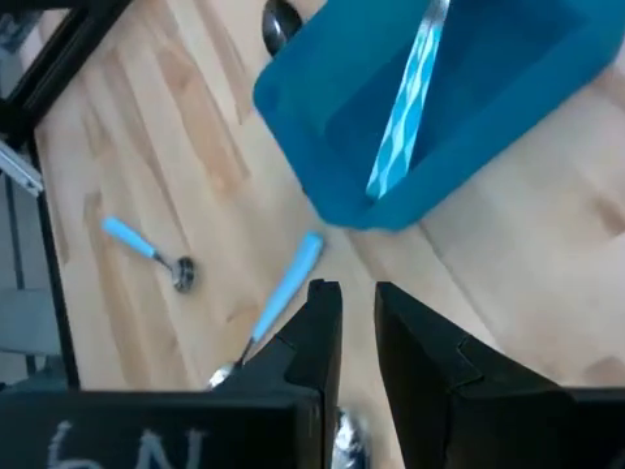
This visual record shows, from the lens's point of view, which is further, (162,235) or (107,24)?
(107,24)

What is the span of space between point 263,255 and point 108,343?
0.201 metres

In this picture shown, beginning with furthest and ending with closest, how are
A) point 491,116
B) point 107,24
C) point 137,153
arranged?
point 107,24 → point 137,153 → point 491,116

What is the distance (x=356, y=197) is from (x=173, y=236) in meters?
0.194

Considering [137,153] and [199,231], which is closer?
[199,231]

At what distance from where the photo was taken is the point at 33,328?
64.2 cm

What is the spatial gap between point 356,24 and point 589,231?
0.181 m

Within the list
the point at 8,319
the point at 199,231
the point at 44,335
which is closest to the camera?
the point at 199,231

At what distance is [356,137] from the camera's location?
0.296 metres

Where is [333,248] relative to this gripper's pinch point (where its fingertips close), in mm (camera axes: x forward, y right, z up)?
(183, 1, 9)

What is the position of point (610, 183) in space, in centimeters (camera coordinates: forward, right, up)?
(20.8, 15.1, 2.6)

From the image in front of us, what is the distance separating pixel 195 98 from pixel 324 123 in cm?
16.5

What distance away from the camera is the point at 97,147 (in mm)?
496

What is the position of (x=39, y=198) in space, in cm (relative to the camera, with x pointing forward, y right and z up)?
(55.0, -34.9, 4.6)

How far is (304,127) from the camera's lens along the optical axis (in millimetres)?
296

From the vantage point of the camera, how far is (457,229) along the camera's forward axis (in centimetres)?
24.7

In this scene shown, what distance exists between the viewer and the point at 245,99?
0.371 metres

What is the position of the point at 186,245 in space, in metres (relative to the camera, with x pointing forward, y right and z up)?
(0.375, -0.110, -0.010)

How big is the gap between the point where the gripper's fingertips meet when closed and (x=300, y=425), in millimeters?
72

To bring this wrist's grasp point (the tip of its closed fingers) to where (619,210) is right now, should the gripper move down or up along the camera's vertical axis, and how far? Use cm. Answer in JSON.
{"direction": "up", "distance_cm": 3.0}

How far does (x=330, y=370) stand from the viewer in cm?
6.9

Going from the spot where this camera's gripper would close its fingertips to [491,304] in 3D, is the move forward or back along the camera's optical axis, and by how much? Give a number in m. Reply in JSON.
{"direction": "forward", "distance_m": 0.120}

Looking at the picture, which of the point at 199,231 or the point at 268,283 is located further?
the point at 199,231

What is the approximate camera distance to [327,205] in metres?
0.230

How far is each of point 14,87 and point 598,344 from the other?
72.6cm

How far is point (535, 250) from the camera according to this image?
221 mm

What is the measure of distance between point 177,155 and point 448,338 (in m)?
0.380
